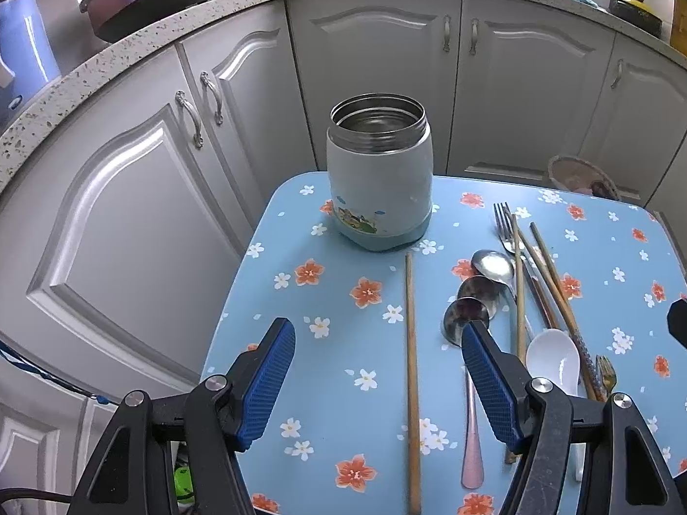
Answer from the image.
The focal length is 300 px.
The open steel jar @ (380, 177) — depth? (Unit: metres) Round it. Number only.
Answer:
0.24
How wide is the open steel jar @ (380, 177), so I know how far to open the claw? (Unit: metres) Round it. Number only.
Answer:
0.09
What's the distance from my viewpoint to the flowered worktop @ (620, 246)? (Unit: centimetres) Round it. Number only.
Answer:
30
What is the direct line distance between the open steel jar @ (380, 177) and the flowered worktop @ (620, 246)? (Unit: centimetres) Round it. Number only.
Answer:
32
